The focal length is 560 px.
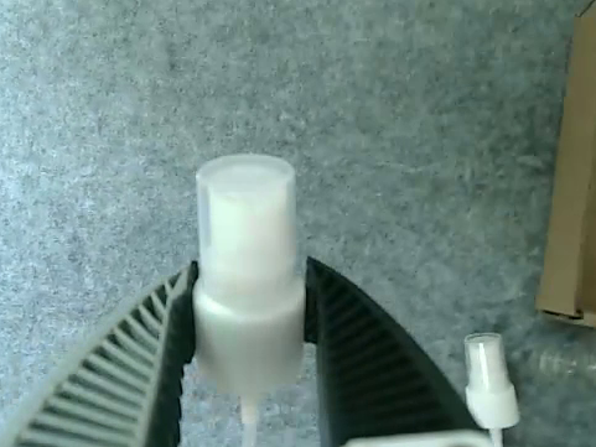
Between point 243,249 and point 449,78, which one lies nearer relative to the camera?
point 243,249

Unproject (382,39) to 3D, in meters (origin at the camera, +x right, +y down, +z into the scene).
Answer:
(0.044, -0.097, 0.295)

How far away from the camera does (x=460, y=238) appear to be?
11.40 inches

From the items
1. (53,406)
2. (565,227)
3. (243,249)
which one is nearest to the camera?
(53,406)

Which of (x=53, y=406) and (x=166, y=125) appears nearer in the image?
(x=53, y=406)

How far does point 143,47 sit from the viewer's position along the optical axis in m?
0.312

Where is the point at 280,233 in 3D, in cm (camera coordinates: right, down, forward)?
(-0.4, 0.2, 11.6)

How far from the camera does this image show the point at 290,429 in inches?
11.57

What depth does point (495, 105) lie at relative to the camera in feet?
0.938

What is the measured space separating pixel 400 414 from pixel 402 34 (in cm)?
24.5

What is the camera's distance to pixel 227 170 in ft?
0.391

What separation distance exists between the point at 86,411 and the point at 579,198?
23.7 centimetres

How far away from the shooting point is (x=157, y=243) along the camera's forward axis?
30.5 cm

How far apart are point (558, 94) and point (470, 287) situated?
0.344ft

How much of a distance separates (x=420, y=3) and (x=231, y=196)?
0.740 ft

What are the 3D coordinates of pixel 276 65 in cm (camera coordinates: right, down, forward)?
(-1.2, -8.6, 30.4)

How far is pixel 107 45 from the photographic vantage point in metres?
0.314

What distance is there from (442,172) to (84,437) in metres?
0.240

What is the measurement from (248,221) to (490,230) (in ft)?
0.673

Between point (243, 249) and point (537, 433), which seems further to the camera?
point (537, 433)

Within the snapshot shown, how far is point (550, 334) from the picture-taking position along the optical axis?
0.279 m

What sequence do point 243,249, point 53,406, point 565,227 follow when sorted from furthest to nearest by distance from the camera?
point 565,227, point 243,249, point 53,406

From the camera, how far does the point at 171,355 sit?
104 millimetres
